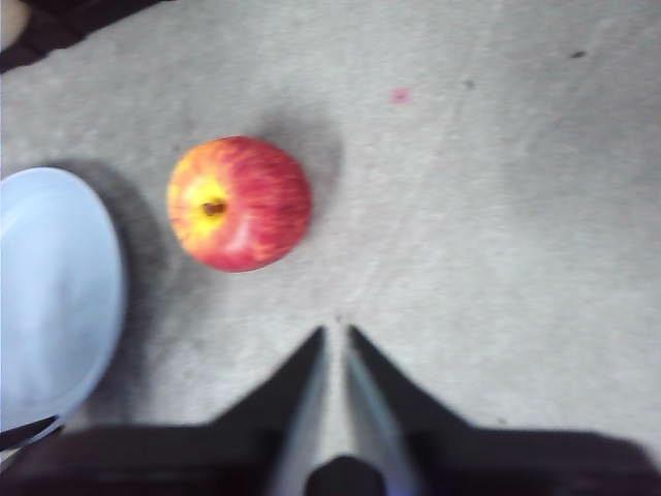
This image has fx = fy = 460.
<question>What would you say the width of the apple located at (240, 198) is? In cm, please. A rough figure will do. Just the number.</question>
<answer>8</answer>
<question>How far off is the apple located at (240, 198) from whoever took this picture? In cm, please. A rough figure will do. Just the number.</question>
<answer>23</answer>
